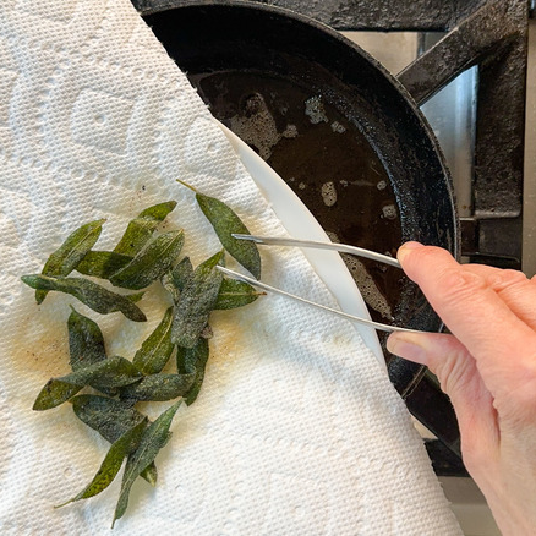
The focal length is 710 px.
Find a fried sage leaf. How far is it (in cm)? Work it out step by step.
Location: (89, 295)
Edge pixels: (22, 275), (147, 318)
Apparent size = √((147 − 22)² + (318 − 275)²) = 132 px
True size ≈ 5.9 cm
Distance from the camera = focal length × true size ÷ apparent size = 710 × 5.9 ÷ 132 = 31.7 cm
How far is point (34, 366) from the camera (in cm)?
32.8
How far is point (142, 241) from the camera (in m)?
0.32
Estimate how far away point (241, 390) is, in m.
0.33
